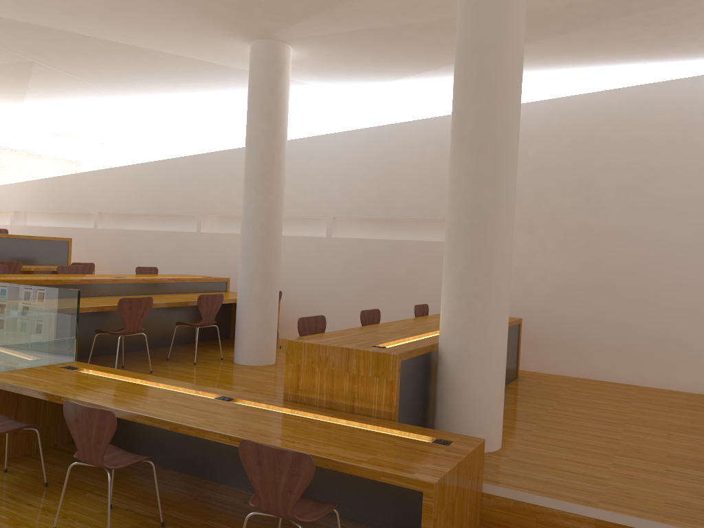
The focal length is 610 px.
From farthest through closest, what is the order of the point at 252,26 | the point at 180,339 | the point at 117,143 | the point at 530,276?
the point at 117,143
the point at 180,339
the point at 530,276
the point at 252,26

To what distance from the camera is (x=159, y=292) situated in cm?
689

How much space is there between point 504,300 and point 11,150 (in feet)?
34.8

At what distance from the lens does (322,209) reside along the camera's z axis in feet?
26.0

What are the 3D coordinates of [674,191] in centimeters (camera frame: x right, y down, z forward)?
(319, -72, 605)

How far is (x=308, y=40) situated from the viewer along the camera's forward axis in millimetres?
6008

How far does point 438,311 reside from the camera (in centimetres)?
717

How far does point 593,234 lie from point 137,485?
4.94 meters

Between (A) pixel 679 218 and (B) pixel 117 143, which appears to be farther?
(B) pixel 117 143

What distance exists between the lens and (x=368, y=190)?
7627 millimetres

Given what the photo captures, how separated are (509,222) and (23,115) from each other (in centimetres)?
965

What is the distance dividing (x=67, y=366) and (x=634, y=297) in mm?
5264

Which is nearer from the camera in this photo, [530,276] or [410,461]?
[410,461]

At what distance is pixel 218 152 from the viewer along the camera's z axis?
876cm

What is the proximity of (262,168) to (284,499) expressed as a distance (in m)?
4.06

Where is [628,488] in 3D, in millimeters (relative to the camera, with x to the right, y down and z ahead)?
(1462, 1186, 3220)

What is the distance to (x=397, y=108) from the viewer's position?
7.59m

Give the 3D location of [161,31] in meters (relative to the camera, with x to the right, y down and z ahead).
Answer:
(-1.94, -2.37, 6.23)

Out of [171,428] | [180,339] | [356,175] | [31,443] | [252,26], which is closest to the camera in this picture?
[171,428]

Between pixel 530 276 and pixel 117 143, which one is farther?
pixel 117 143

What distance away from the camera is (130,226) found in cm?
987

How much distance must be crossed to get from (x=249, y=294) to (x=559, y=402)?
10.0 feet

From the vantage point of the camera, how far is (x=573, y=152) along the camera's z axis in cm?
649
